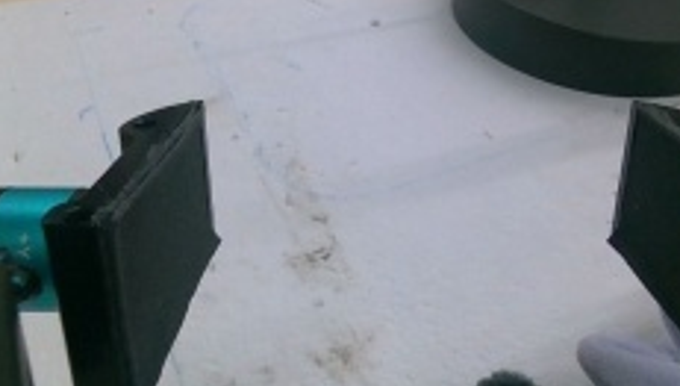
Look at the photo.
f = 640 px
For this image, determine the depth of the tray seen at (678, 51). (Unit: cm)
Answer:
27 cm.
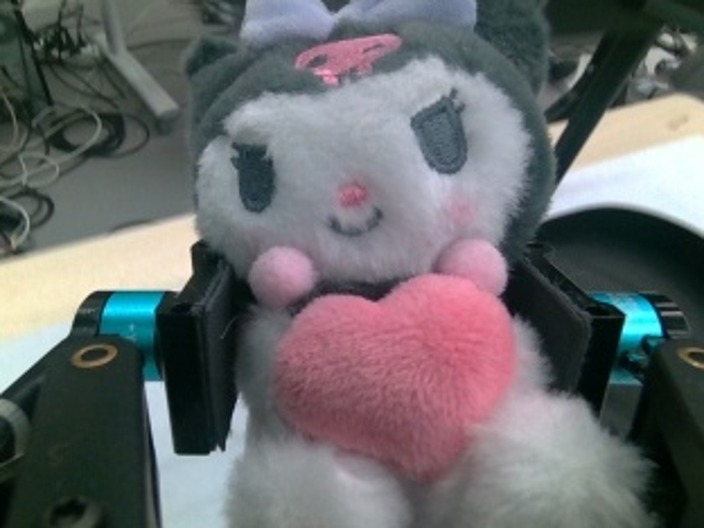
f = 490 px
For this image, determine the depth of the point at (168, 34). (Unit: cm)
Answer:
171 cm.
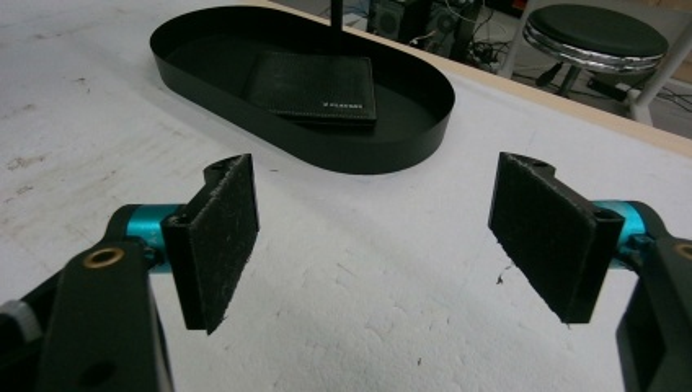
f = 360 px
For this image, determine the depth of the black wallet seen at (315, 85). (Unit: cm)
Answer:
31 cm.
